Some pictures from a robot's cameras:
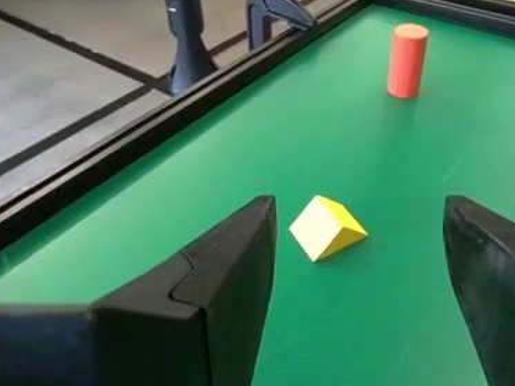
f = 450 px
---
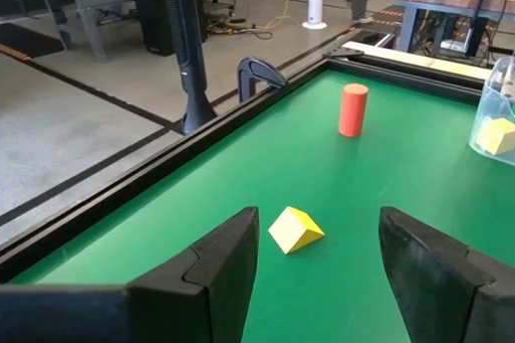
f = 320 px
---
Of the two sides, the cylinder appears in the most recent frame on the right.
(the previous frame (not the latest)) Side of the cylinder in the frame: right.
